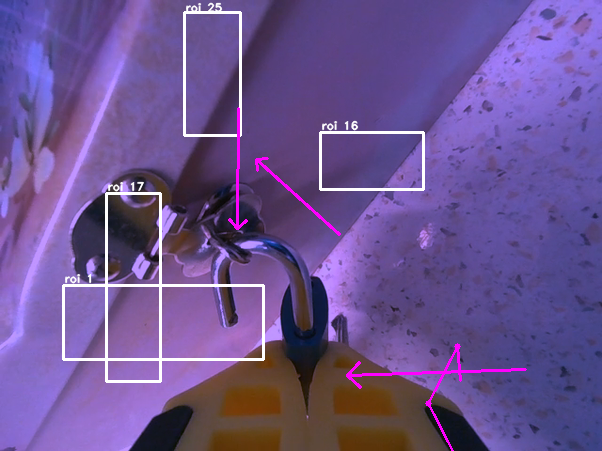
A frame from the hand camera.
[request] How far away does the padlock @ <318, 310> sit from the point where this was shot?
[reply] approx. 3.4 inches
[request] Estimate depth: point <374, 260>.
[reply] approx. 4.5 inches
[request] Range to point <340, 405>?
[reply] approx. 2.8 inches
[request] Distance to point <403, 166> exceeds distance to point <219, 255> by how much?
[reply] approx. 1.5 inches
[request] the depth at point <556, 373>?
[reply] approx. 3.3 inches
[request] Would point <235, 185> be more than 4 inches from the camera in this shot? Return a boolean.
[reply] false
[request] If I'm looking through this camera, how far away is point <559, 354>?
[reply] approx. 3.3 inches
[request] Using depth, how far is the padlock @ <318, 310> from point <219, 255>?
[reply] approx. 1.1 inches
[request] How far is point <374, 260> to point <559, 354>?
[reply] approx. 2.0 inches
